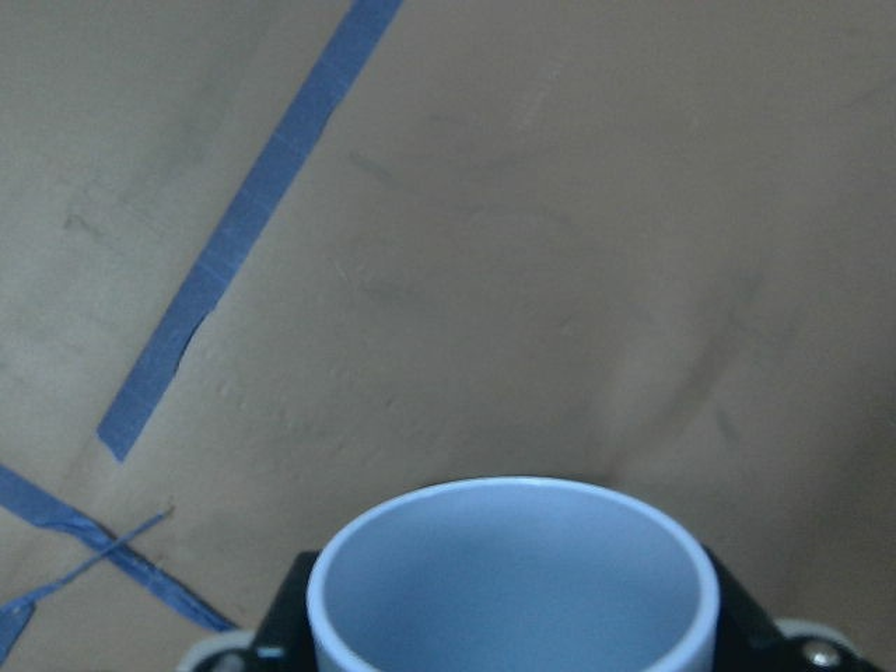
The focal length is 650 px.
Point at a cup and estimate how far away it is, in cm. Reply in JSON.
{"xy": [518, 573], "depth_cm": 15.3}
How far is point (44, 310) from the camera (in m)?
0.164
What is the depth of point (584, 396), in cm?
16.6
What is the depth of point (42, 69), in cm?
15.8
